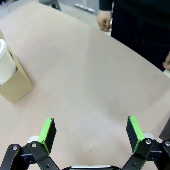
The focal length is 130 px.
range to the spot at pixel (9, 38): 518 millimetres
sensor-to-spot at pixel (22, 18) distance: 595 millimetres
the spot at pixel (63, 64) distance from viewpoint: 399 millimetres
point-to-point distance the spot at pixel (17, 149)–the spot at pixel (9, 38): 602 millimetres
